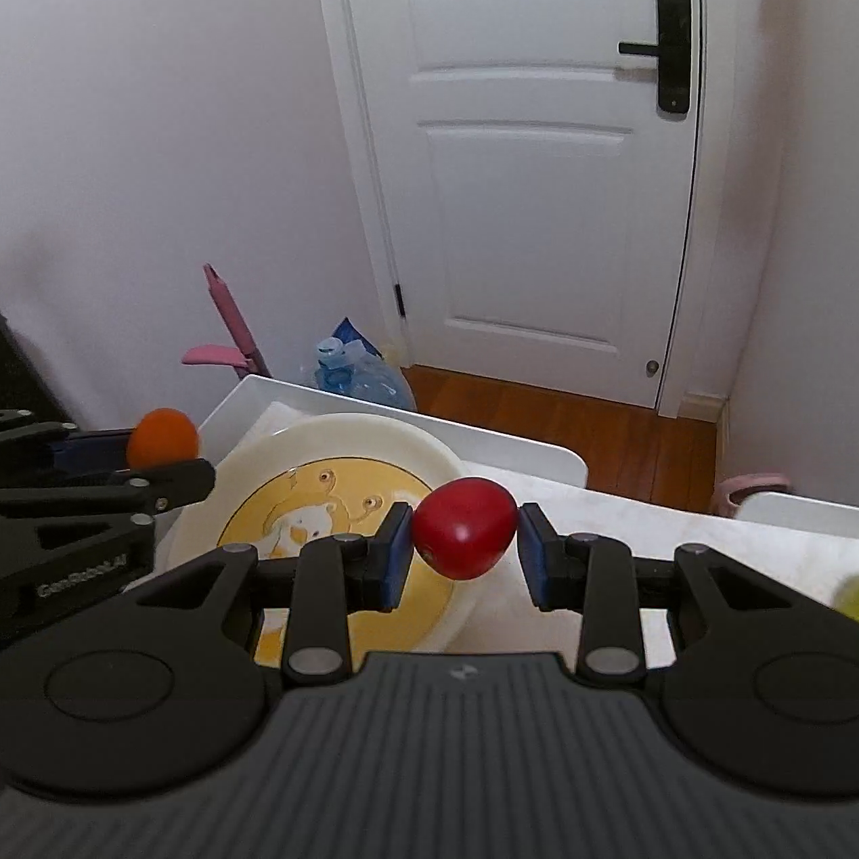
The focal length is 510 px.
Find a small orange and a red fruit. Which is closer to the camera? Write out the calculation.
Small orange: at (163, 438), depth ≈ 17.8 cm
Red fruit: at (464, 524), depth ≈ 13.0 cm
Depths: 13.0 < 17.8
Answer: red fruit
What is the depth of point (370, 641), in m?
0.254
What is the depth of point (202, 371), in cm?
88.5
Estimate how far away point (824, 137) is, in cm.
54.5
